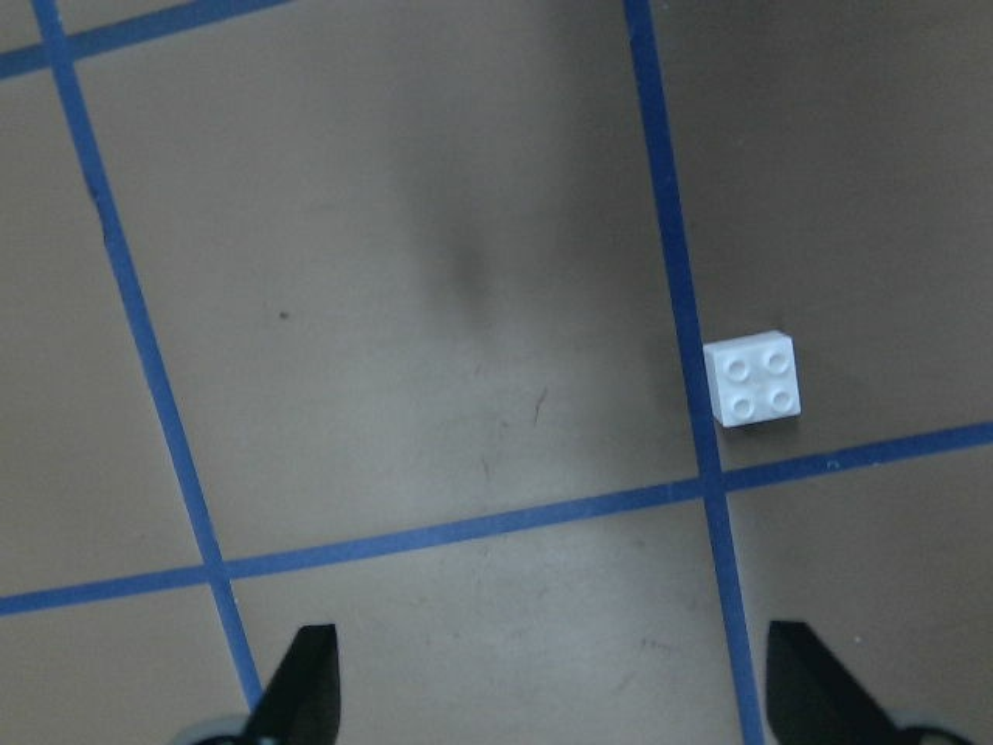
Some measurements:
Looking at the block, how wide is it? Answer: About 0.03 meters, judging by the image.
